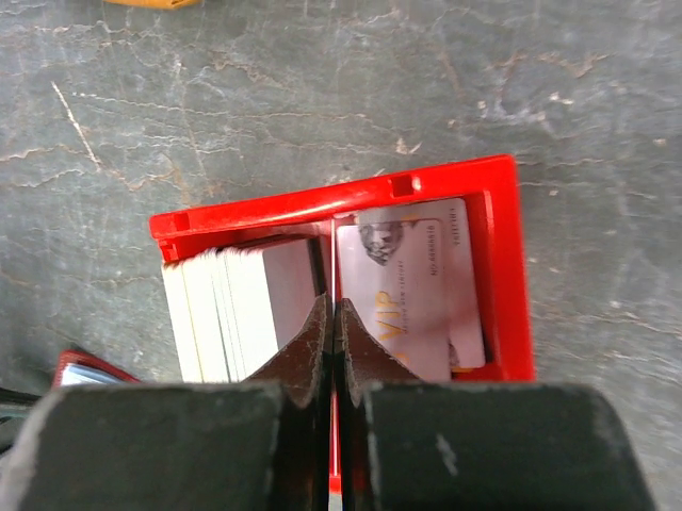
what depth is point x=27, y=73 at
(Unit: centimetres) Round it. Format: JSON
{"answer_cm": 28}

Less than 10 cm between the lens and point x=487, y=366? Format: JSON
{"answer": false}

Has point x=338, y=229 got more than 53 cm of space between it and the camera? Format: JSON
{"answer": false}

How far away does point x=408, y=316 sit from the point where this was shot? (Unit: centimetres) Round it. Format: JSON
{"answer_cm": 22}

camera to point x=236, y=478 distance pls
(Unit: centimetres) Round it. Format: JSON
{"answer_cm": 3}

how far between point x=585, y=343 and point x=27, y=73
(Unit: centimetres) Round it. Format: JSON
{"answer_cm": 38}

